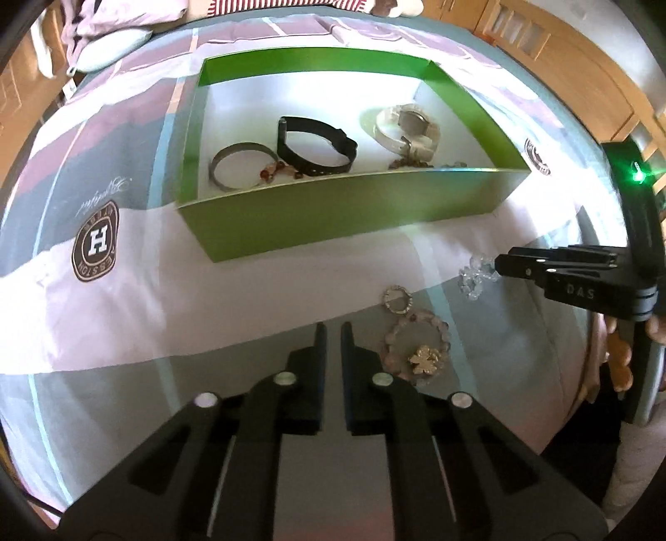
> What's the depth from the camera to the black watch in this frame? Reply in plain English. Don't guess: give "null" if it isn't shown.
Roughly 23.1 cm.
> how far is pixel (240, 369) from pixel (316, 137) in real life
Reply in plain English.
Somewhere around 22.0 cm.
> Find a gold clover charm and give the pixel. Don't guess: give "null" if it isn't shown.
(421, 352)
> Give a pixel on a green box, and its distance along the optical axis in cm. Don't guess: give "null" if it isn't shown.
(333, 217), 16.3 cm
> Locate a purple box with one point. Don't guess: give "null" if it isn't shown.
null
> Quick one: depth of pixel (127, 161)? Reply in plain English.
Around 19.7 cm.
